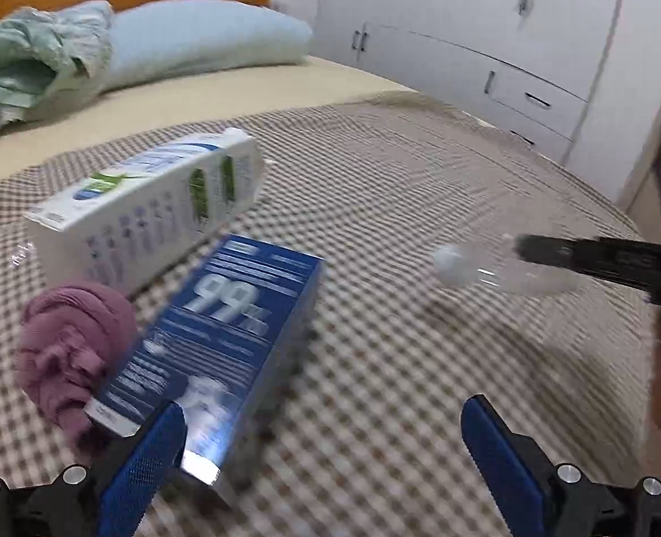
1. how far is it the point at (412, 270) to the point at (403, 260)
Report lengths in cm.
1.5 centimetres
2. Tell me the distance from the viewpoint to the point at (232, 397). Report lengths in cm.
12.4 centimetres
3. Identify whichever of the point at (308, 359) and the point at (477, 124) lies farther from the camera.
The point at (477, 124)
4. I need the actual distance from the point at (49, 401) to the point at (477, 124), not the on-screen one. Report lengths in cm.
104.9 centimetres
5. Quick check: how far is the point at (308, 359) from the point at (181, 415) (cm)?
12.2 centimetres
